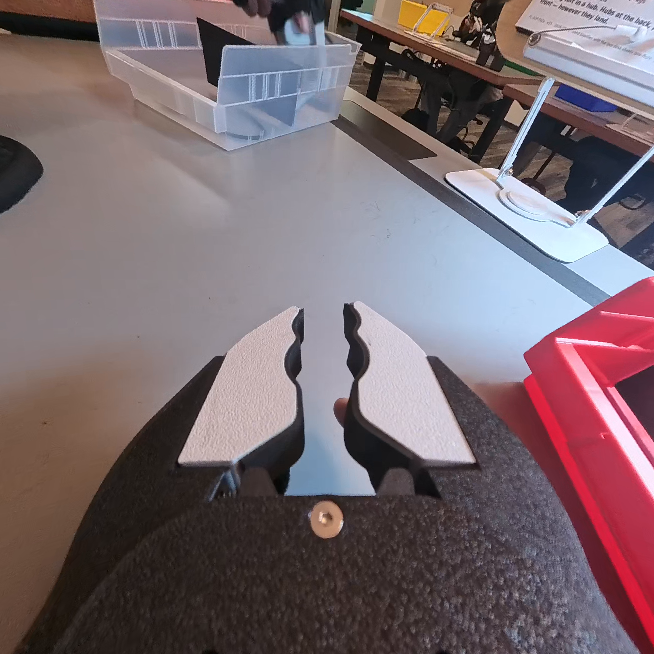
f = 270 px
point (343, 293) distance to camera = 0.24 m
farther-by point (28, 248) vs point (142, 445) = 0.14 m
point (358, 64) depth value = 4.12 m
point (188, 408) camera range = 0.08 m
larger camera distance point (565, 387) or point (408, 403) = point (565, 387)
